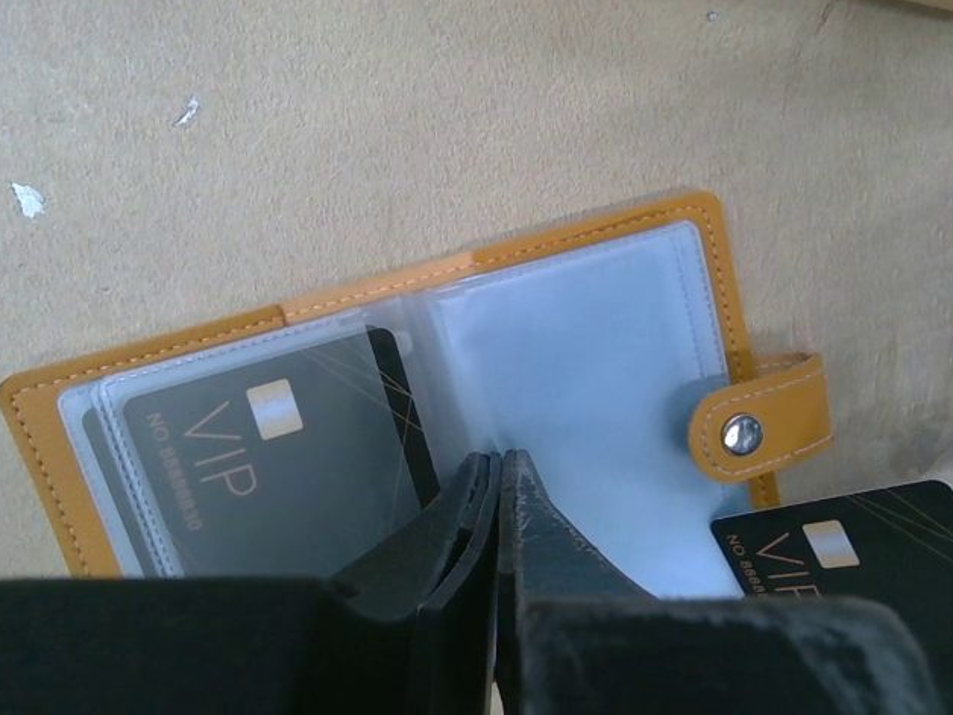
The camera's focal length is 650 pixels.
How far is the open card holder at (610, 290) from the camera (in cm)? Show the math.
Physical span ≈ 17.3 cm
Edge pixels: (66, 560), (820, 366)
Span in the image = √((820 − 66)² + (560 − 366)²) = 779 px
Distance = focal length × physical span / span in the image = 650 × 17.3 / 779 = 14.4 cm
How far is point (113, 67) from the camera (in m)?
0.131
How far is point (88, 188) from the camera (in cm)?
13.4
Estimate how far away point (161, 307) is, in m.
0.139
